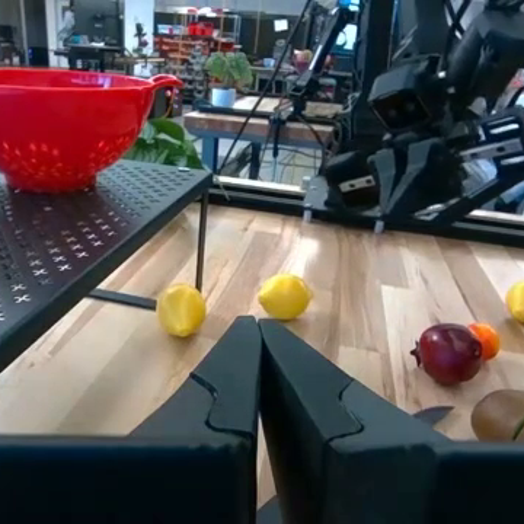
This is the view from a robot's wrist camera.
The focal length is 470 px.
Figure out if the end effector must move up or down in its own image frame to point at the red bowl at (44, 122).

up

lateral delta fingertips to the lemon at (284, 297)

56 mm to the right

How does the arm need to move the fingertips, in the gripper frame, to reach the knife?

160 mm to the right, then 167 mm down, then 199 mm forward

Please estimate how far the lemon at (284, 297) lies ahead of the gripper tips along its pointing axis.

~317 mm

gripper pushed 300 mm where it points... still short of the red bowl? Reply YES or NO.

NO

The red bowl, left of the hand or right of it?

left

